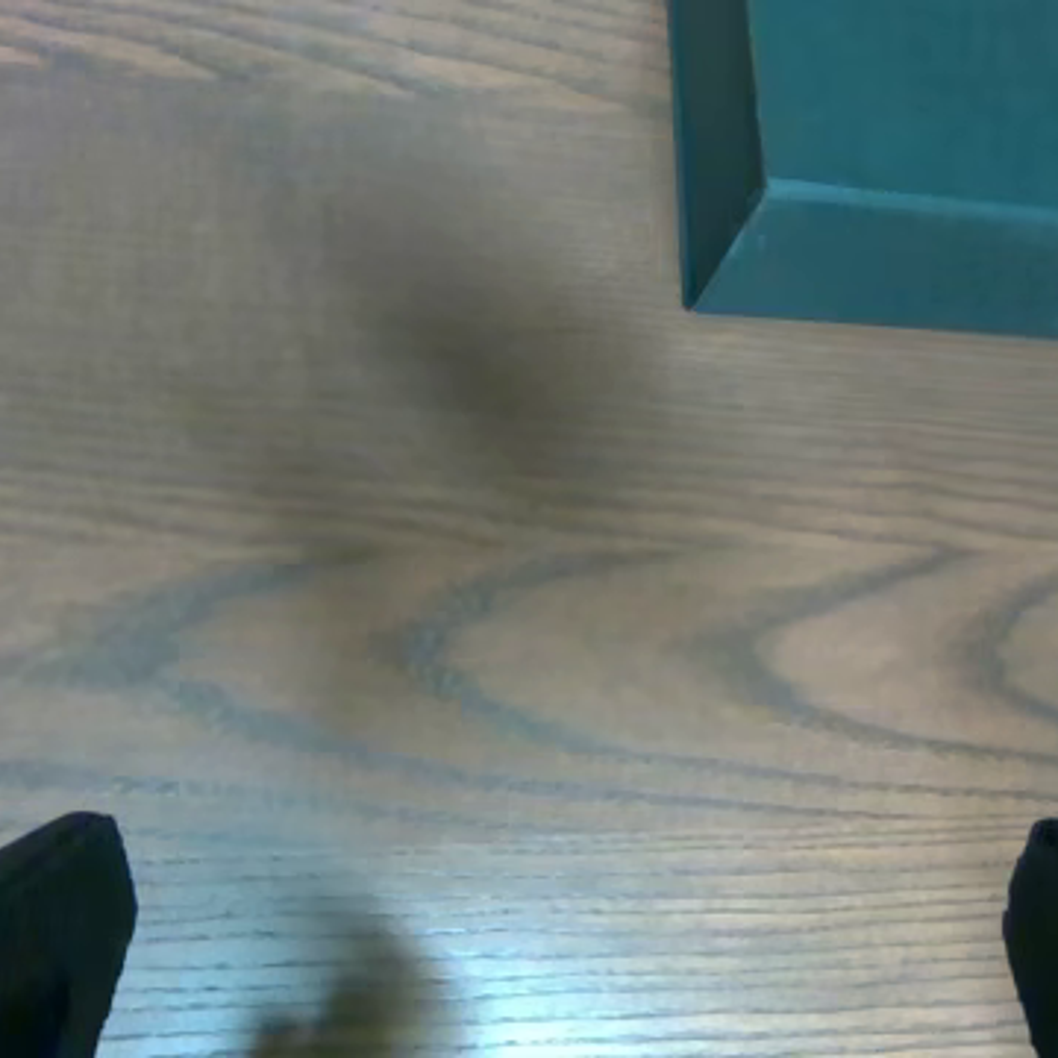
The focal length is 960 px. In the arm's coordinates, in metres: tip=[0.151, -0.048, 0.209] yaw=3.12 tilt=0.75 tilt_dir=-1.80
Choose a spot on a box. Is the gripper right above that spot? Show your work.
Box: at (1003, 166)
Where the gripper would land: (429, 817)
Error right in the image ≈ 0.168 m
Error up in the image ≈ 0.202 m
Image right, in the arm's axes = (cos(yaw), sin(yaw)) = (cos(3.12), sin(3.12)) = (-1.000, 0.022)
Image up, in the arm's axes = (-sin(yaw), cos(yaw)) = (-0.022, -1.000)
Move = error right × image right + error up × image up = 0.168 × (-1.000, 0.022) + 0.202 × (-0.022, -1.000) = (-0.172, -0.198) m
New position = tip + move = (0.151, -0.048) + (-0.172, -0.198) = (-0.021, -0.246) m
Length of the move = √((-0.172)² + (-0.198)²) = 0.262 m
Lined up (within 0.02 m)? 0.262 ≥ 0.02, so no
